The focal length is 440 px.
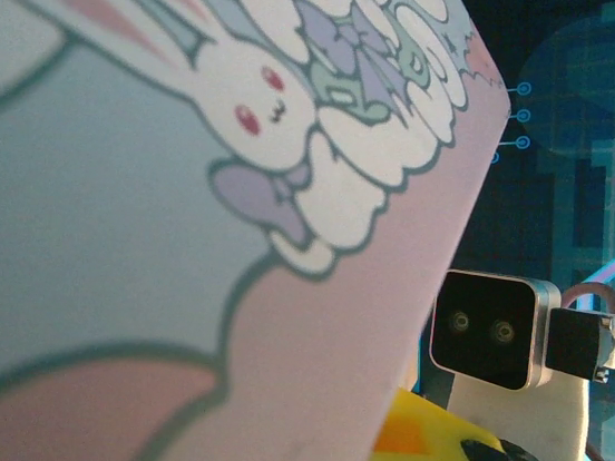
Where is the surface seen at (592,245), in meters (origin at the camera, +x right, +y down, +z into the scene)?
(0.377, 0.020, 0.581)

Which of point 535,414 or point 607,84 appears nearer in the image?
point 535,414

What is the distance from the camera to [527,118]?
0.606 m

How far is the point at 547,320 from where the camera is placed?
6.40 inches

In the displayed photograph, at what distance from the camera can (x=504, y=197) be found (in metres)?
0.624

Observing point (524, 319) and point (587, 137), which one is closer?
point (524, 319)

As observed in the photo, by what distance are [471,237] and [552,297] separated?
0.505 m

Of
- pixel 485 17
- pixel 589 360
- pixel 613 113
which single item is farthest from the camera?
pixel 485 17

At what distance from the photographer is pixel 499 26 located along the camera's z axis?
615mm

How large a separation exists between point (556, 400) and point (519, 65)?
1.858ft

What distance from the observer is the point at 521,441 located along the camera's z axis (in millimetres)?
171

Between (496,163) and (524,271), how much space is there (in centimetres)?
15.8

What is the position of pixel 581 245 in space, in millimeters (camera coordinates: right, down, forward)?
(365, 20, 586)

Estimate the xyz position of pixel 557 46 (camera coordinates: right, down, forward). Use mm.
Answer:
(334, -247, 585)

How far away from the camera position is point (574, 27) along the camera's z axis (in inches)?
22.68

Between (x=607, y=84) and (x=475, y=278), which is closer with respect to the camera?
(x=475, y=278)

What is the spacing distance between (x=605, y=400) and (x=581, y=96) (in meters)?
0.404

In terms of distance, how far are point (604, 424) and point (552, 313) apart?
568 millimetres

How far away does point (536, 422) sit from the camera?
0.554 ft

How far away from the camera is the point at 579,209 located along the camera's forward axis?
0.585m

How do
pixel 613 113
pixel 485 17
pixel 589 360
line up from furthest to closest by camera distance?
1. pixel 485 17
2. pixel 613 113
3. pixel 589 360

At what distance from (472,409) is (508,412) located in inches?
0.56

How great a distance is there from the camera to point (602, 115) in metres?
0.568
